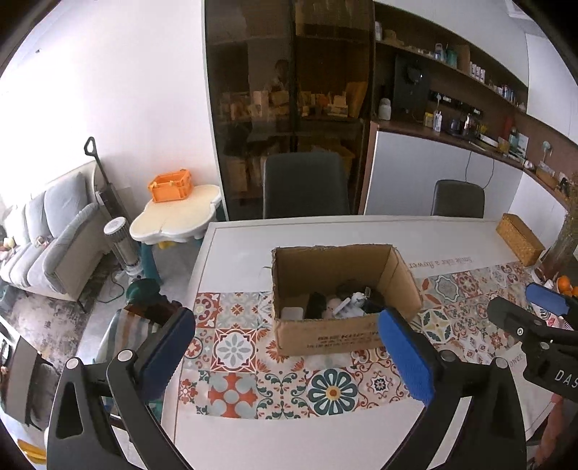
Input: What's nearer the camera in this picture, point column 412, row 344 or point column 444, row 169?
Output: Point column 412, row 344.
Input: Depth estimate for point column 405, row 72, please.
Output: 37.6 inches.
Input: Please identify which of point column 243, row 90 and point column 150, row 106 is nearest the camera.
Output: Point column 243, row 90.
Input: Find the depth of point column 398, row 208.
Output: 48.7 inches.
